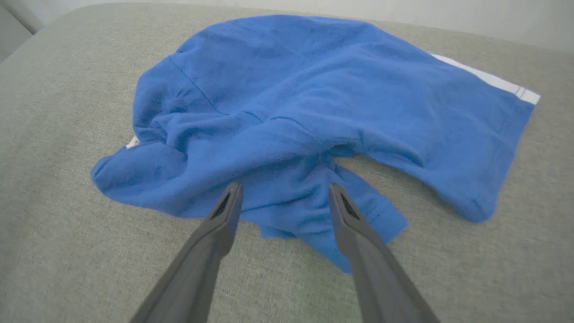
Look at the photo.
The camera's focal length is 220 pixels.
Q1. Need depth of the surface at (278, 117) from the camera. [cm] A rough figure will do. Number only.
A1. 15

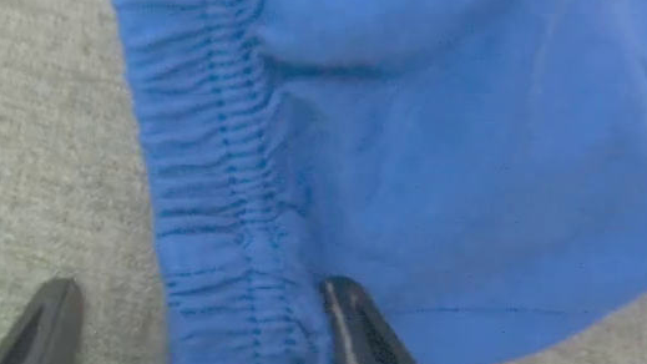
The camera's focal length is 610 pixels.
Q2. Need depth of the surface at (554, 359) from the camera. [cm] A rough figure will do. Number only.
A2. 14

